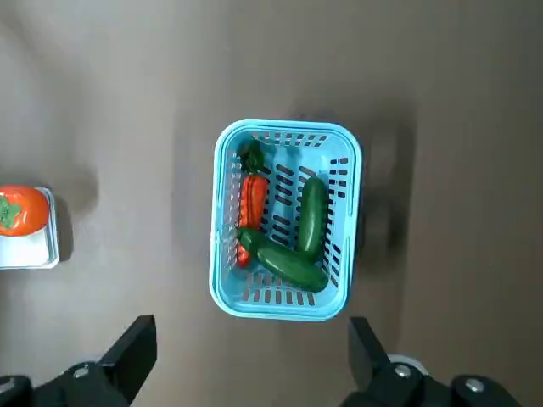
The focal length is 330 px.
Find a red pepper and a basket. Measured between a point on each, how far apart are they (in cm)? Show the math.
Red pepper: at (252, 203), depth ~ 55.9 cm
Basket: at (221, 293), depth ~ 46.3 cm
Offset in the image plane ~ 13.3 cm
Depth offset = 55.9 - 46.3 = 9.6 cm
Straight-line distance = sqrt(offset in the image plane**2 + depth offset**2) = sqrt(13.3**2 + 9.6**2) = 16.4 cm
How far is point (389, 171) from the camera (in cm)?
59.3
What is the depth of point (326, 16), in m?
0.568
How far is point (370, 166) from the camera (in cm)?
59.2
